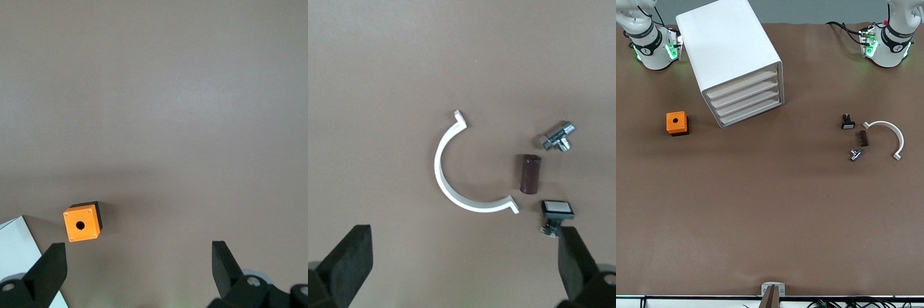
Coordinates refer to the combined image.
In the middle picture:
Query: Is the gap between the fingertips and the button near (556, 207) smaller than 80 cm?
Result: yes
